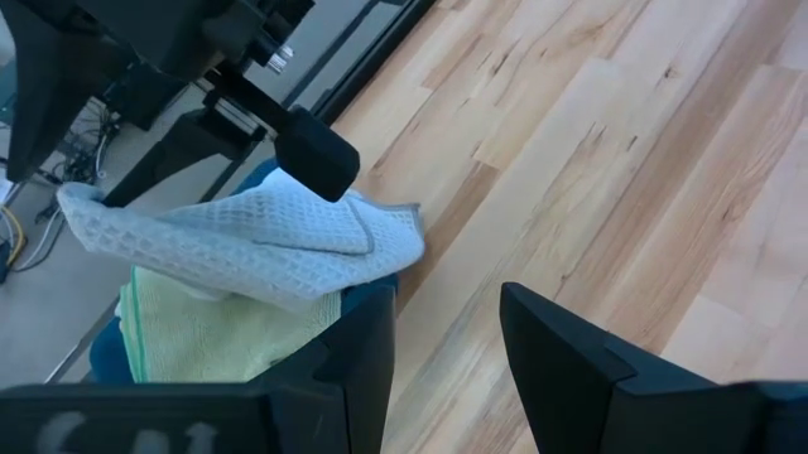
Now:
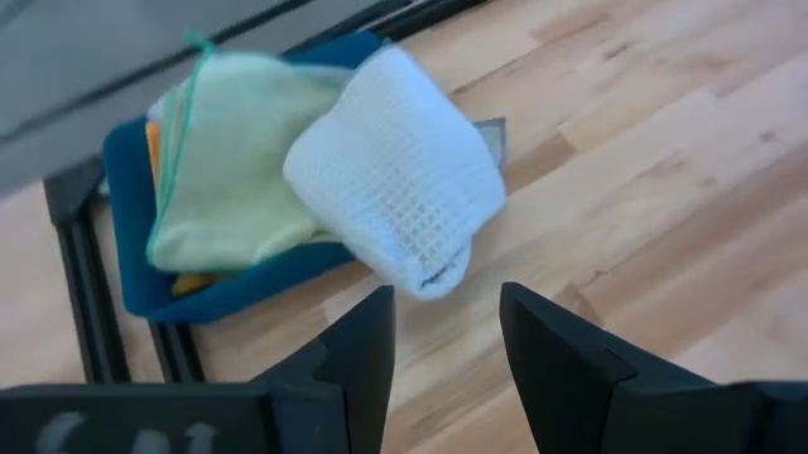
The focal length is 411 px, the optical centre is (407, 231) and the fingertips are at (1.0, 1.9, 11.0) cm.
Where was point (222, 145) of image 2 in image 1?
[178, 315]
